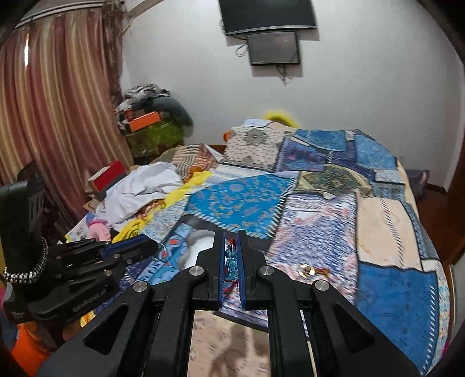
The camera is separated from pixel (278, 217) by 359 millimeters.
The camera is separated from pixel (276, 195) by 416 millimeters.
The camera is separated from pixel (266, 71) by 1186 millimeters.
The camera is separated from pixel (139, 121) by 1354 millimeters.
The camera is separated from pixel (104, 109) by 1370 millimeters.
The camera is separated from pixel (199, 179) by 690 millimeters.
